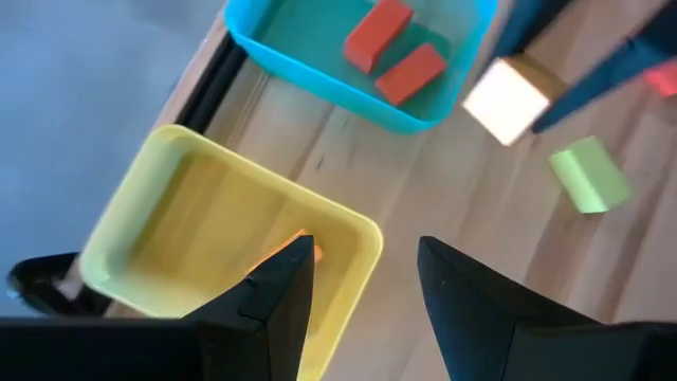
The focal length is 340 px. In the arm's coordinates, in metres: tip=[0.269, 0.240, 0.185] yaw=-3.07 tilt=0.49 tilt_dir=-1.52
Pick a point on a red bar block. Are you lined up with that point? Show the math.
Red bar block: pixel (386, 20)
Going straight down, the gripper lands at: (350, 246)
Gap right in the image ≈ 0.031 m
Gap up in the image ≈ 0.191 m
Image right, in the arm's axes = (cos(yaw), sin(yaw)) = (cos(-3.07), sin(-3.07)) = (-0.997, -0.072)
Image up, in the arm's axes = (-sin(yaw), cos(yaw)) = (0.072, -0.997)
Move = gap right · image right + gap up · image up = 0.031 · (-0.997, -0.072) + 0.191 · (0.072, -0.997) = (-0.017, -0.193) m
Target = tip + move = (0.269, 0.240) + (-0.017, -0.193) = (0.252, 0.047) m
Distance to move = √((-0.017)² + (-0.193)²) = 0.194 m
Lined up (within 0.02 m)? 0.194 ≥ 0.02, so no
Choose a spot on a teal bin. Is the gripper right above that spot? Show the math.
Teal bin: pixel (290, 32)
Going straight down, the gripper lands at: (350, 246)
Gap right in the image ≈ -0.056 m
Gap up in the image ≈ 0.200 m
Image right, in the arm's axes = (cos(yaw), sin(yaw)) = (cos(-3.07), sin(-3.07)) = (-0.997, -0.072)
Image up, in the arm's axes = (-sin(yaw), cos(yaw)) = (0.072, -0.997)
Move = gap right · image right + gap up · image up = -0.056 · (-0.997, -0.072) + 0.200 · (0.072, -0.997) = (0.070, -0.195) m
Target = tip + move = (0.269, 0.240) + (0.070, -0.195) = (0.339, 0.045) m
Distance to move = √(0.070² + (-0.195)²) = 0.207 m
Lined up (within 0.02 m)? 0.207 ≥ 0.02, so no
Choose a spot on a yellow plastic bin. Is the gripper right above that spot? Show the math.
Yellow plastic bin: pixel (203, 211)
Going straight down, the gripper lands at: (350, 246)
Gap right in the image ≈ -0.130 m
Gap up in the image ≈ 0.030 m
Image right, in the arm's axes = (cos(yaw), sin(yaw)) = (cos(-3.07), sin(-3.07)) = (-0.997, -0.072)
Image up, in the arm's axes = (-sin(yaw), cos(yaw)) = (0.072, -0.997)
Move = gap right · image right + gap up · image up = -0.130 · (-0.997, -0.072) + 0.030 · (0.072, -0.997) = (0.132, -0.021) m
Target = tip + move = (0.269, 0.240) + (0.132, -0.021) = (0.401, 0.219) m
Distance to move = √(0.132² + (-0.021)²) = 0.134 m
Lined up (within 0.02 m)? 0.134 ≥ 0.02, so no
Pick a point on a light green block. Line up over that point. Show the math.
Light green block: pixel (596, 183)
Going straight down, the gripper lands at: (350, 246)
Gap right in the image ≈ 0.207 m
Gap up in the image ≈ 0.051 m
Image right, in the arm's axes = (cos(yaw), sin(yaw)) = (cos(-3.07), sin(-3.07)) = (-0.997, -0.072)
Image up, in the arm's axes = (-sin(yaw), cos(yaw)) = (0.072, -0.997)
Move = gap right · image right + gap up · image up = 0.207 · (-0.997, -0.072) + 0.051 · (0.072, -0.997) = (-0.203, -0.066) m
Target = tip + move = (0.269, 0.240) + (-0.203, -0.066) = (0.066, 0.174) m
Distance to move = √((-0.203)² + (-0.066)²) = 0.213 m
Lined up before the move (within 0.02 m)? 0.213 ≥ 0.02, so no
